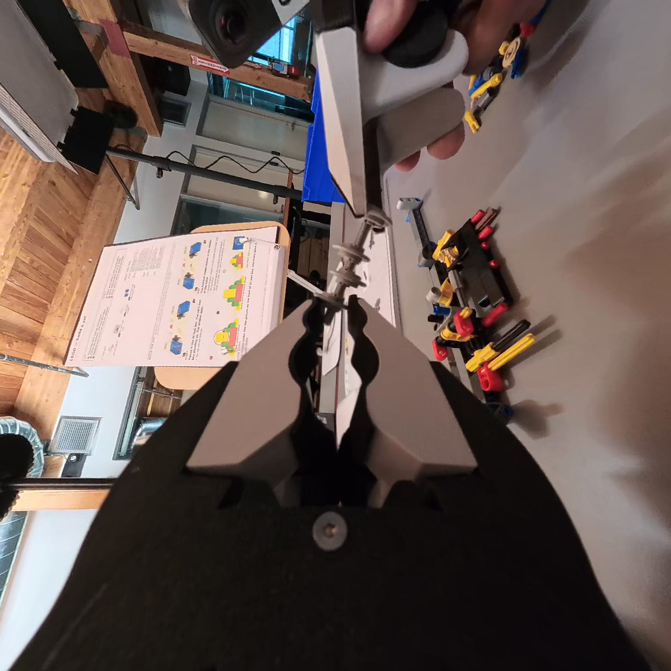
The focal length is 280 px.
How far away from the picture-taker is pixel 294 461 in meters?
0.07

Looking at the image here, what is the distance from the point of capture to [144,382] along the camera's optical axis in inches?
147.29

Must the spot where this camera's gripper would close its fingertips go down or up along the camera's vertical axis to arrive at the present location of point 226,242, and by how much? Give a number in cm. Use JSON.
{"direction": "up", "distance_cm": 17.7}

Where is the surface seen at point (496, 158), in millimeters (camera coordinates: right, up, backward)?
(102, 112, -178)

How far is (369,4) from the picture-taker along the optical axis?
108 millimetres

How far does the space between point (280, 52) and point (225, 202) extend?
9.489 feet

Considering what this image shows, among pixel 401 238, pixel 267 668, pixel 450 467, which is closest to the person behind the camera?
pixel 267 668

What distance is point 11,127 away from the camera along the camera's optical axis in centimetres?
55.0

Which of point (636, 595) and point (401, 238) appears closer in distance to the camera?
point (636, 595)

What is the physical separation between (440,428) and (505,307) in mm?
103

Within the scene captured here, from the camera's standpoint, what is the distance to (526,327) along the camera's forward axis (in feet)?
0.43

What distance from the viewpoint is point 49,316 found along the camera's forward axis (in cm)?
338.4

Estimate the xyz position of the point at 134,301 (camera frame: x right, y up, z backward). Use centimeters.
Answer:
(-41.4, 7.0, -58.1)

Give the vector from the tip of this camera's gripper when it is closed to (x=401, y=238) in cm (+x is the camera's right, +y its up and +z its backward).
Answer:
(7.3, 9.3, -15.9)

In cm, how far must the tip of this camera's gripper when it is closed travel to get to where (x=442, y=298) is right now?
8.5

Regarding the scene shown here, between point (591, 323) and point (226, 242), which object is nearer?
point (591, 323)

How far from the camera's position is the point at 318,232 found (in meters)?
4.48

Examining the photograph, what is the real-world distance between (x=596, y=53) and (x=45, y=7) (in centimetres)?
93.7

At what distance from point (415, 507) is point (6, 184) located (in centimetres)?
405.8

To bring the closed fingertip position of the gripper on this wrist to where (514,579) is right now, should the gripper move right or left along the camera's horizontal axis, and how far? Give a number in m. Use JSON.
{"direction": "right", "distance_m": 0.028}

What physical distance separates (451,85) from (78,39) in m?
0.89

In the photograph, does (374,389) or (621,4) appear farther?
(621,4)

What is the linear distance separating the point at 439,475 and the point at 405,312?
228mm

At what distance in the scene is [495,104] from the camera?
0.605 feet

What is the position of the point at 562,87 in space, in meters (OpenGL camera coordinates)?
(0.111, 0.122, -0.138)

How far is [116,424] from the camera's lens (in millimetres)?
3341

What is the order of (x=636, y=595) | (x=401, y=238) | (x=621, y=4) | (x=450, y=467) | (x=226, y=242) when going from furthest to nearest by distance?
1. (x=226, y=242)
2. (x=401, y=238)
3. (x=621, y=4)
4. (x=636, y=595)
5. (x=450, y=467)
